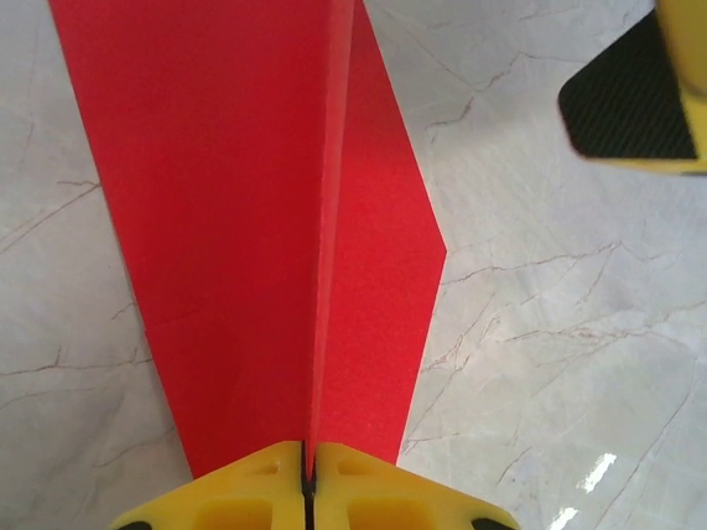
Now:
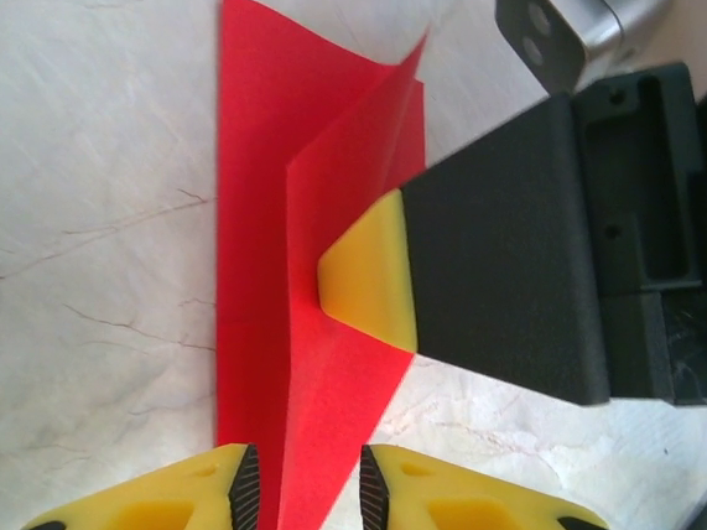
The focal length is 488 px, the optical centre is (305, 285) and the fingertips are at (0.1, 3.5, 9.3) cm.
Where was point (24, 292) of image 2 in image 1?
out of view
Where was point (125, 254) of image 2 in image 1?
[17, 282]
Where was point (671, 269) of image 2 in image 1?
out of view
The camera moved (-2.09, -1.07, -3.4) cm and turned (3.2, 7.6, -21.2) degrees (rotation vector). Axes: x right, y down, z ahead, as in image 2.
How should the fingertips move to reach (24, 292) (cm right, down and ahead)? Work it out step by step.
Same point in image 1: out of view, so can't triangulate
Depth ≈ 10.9 cm
Right of the camera = (x - centre x) * depth / focal length = (24 - 305) * 10.9 / 488 = -6.3 cm
Down from the camera = (y - centre y) * depth / focal length = (292 - 285) * 10.9 / 488 = 0.2 cm
From the fingertips = (right, down, depth) - fingertips = (-6.3, 0.2, 10.9) - (0.1, 3.5, 9.3) = (-6.4, -3.3, 1.6) cm
Between the fingers? no
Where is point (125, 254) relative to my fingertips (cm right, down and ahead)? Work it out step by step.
Same point in image 1: (17, 282)
Lens distortion: small
With the camera's turn undone = (17, 282) rotated by (-3.2, -7.6, 21.2) degrees = (-57, 184)
Parallax in x = -57 - 125 = -182 px
Pixels from centre = -57 - 305 = -362 px
Depth = (focal length * move right - pixels from centre * move ahead) / parallax = (488 * (-2.09) - (-362) * (-3.4)) / (-182) = (-1019.92 - 1230.8) / (-182) = -2250.72 / (-182) = 12.4 cm
Right of the camera = (x - centre x) * depth / focal length = (125 - 305) * 12.4 / 488 = -4.6 cm
Down from the camera = (y - centre y) * depth / focal length = (254 - 285) * 12.4 / 488 = -0.8 cm
From the fingertips = (right, down, depth) - fingertips = (-4.6, -0.8, 12.4) - (0.1, 3.5, 9.3) = (-4.7, -4.3, 3.1) cm
Between the fingers? no
